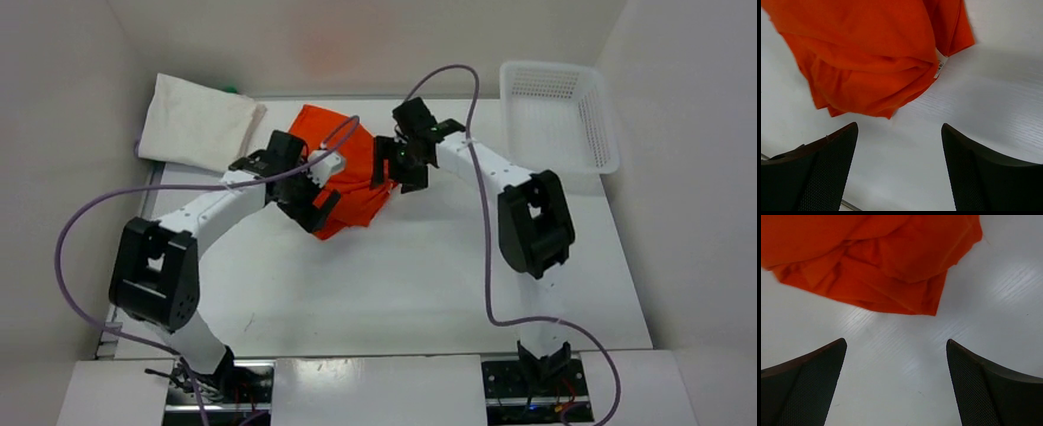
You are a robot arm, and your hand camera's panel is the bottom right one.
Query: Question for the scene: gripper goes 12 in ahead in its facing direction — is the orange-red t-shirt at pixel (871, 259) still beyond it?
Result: no
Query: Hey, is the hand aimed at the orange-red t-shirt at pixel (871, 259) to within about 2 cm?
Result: no
